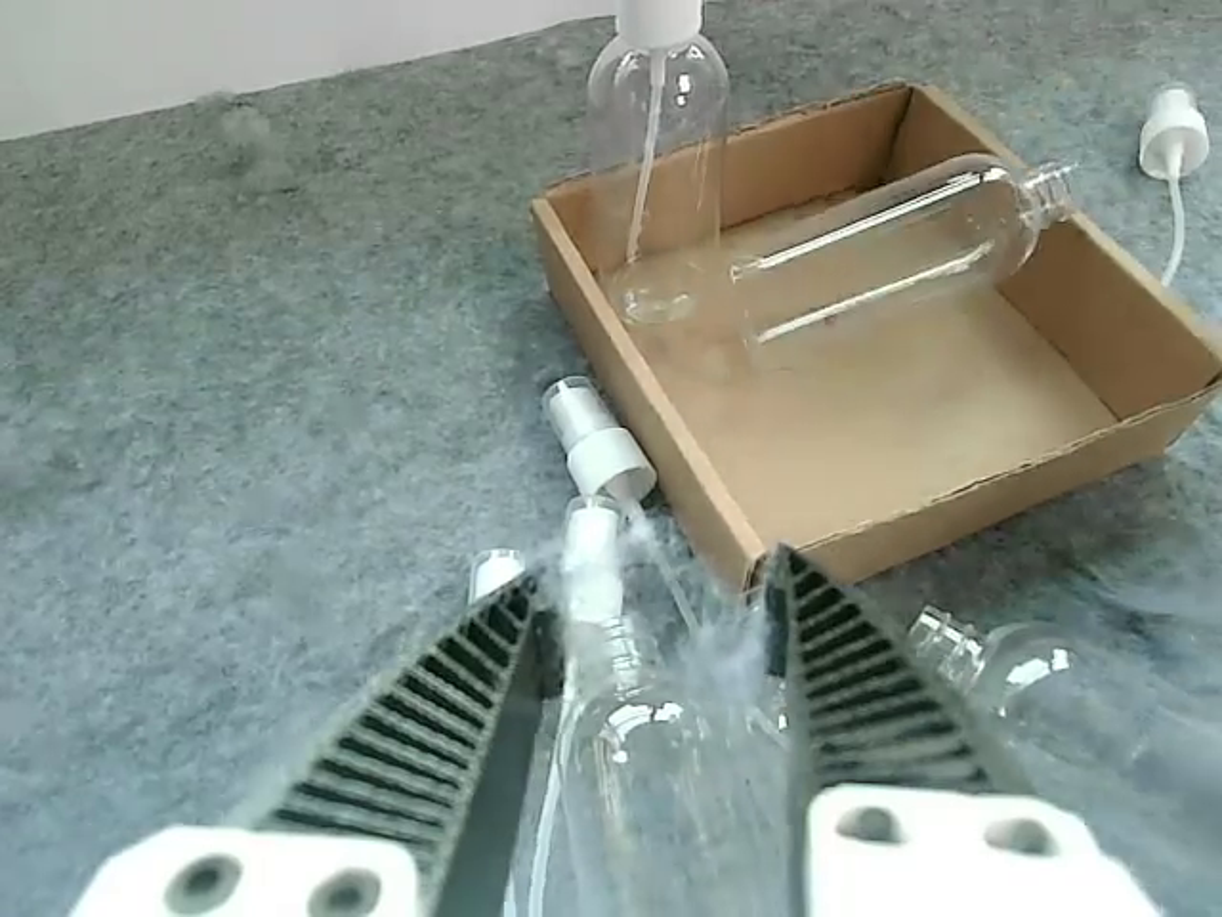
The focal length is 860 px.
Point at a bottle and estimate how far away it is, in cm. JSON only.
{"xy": [659, 81], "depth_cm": 23.1}
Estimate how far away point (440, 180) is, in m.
0.35
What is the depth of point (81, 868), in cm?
21.0
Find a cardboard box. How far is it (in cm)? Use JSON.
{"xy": [978, 405], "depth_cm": 27.8}
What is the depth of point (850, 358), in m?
0.29
